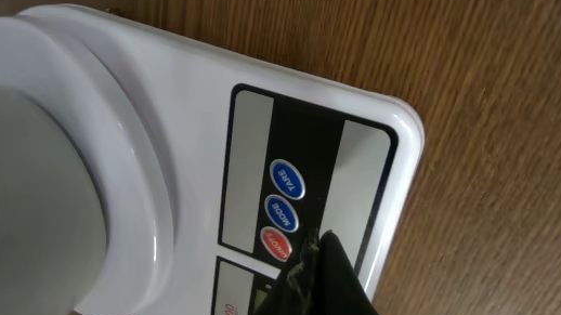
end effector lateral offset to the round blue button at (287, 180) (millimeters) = left 12
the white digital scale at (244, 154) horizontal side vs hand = left
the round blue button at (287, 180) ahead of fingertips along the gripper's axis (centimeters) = 3.0
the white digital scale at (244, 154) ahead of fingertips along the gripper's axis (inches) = 1.4
